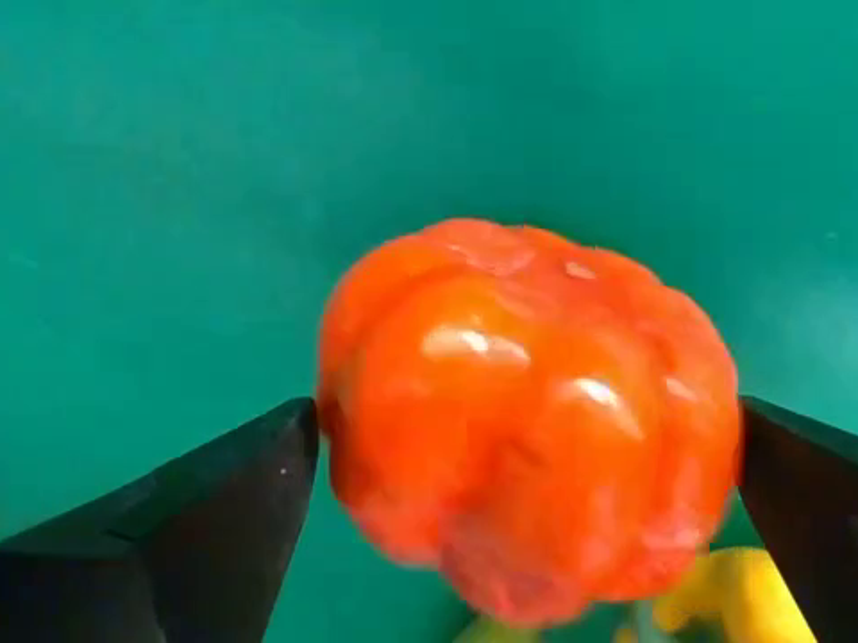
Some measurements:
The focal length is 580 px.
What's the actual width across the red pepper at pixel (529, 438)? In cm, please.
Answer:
That'd be about 7.2 cm.
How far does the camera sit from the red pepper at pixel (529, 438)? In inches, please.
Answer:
About 3.4 in from the camera.
